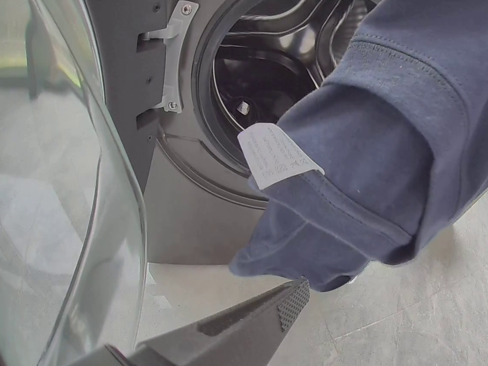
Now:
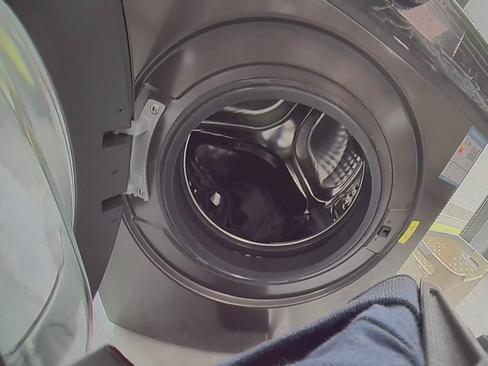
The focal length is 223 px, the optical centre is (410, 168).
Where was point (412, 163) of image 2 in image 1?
hidden
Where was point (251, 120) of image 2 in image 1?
[270, 26]
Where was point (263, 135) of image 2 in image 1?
[281, 41]
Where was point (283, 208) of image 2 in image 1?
hidden
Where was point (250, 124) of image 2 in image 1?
[269, 30]
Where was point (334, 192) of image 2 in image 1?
hidden
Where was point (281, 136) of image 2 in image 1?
[301, 42]
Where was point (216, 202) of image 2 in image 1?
[244, 111]
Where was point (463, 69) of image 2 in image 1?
out of view
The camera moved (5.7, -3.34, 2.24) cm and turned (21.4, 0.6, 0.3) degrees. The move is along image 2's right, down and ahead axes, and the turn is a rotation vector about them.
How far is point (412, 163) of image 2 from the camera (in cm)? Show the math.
Match in image 1: hidden, so can't triangulate
Depth ≈ 36.0 cm
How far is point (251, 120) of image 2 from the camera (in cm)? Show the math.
Match in image 1: (270, 26)
Lens distortion: too large to triangulate
Depth ≈ 44.3 cm
